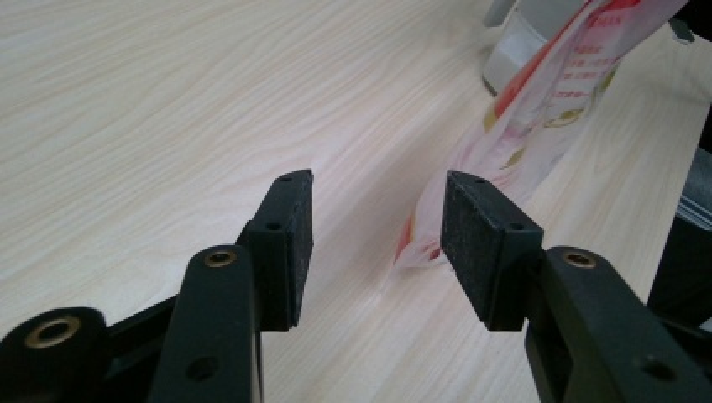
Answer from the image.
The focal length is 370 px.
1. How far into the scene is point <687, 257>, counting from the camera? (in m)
0.351 m.
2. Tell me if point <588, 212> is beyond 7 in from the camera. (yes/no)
Yes.
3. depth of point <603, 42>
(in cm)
10.9 cm.
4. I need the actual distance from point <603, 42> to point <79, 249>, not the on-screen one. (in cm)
26.0 cm.
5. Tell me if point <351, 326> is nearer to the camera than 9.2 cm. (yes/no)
No.
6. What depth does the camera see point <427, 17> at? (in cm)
38.8 cm.
